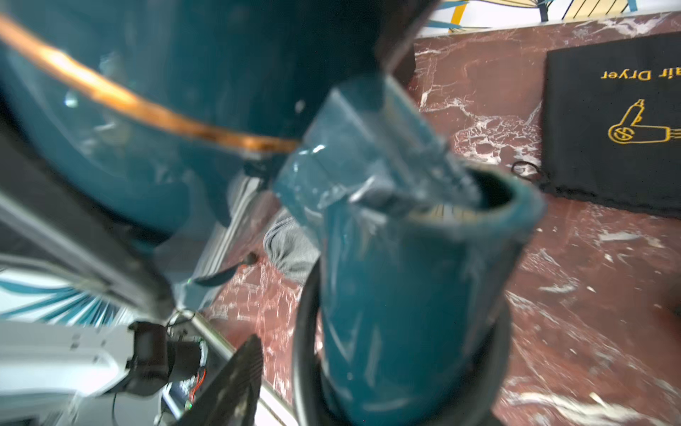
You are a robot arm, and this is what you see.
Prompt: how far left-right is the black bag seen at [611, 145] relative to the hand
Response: Right 35.4 centimetres.

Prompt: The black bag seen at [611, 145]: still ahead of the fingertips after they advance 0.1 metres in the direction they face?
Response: Yes.

